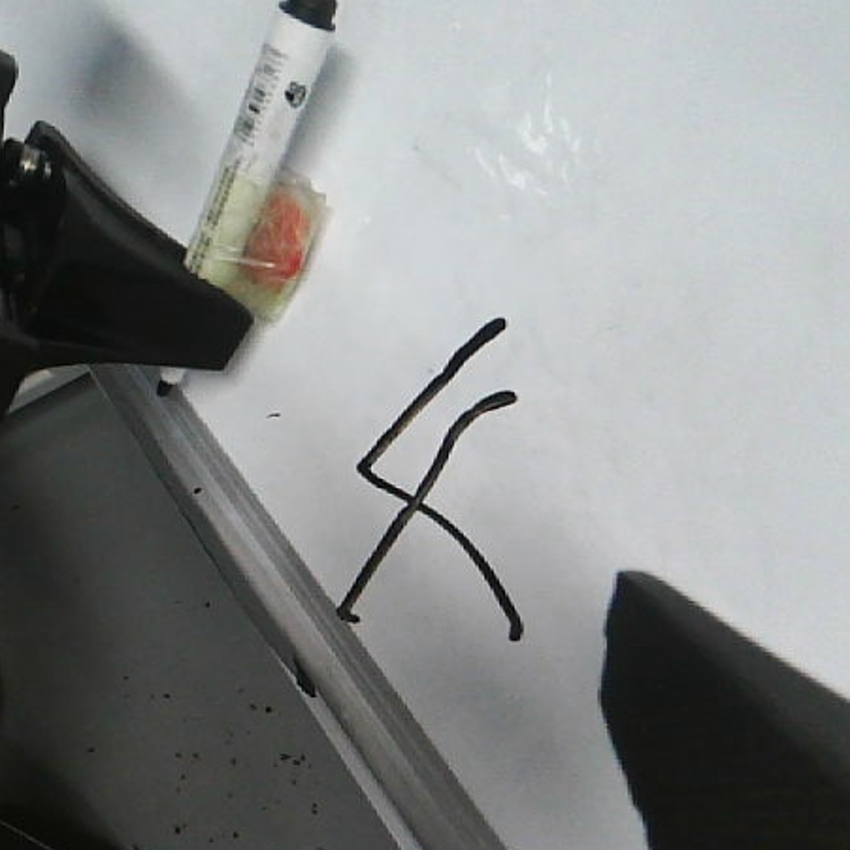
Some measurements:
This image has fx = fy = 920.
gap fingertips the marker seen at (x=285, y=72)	18.2 cm.
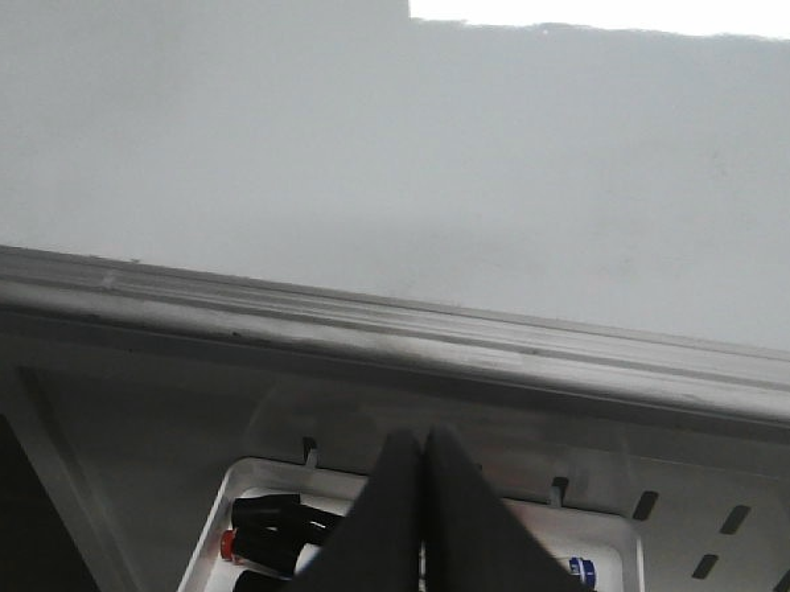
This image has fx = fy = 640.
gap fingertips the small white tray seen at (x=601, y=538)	22.8 cm.
